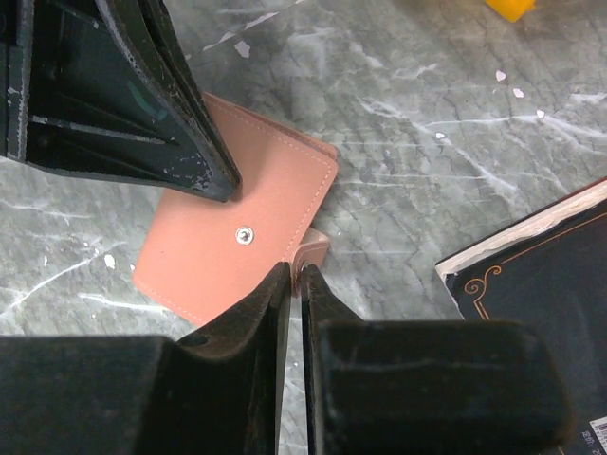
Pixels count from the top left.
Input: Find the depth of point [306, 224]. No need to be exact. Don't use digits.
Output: Seventeen centimetres.
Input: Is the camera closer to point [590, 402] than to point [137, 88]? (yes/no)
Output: No.
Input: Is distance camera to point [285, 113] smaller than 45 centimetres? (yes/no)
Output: Yes.
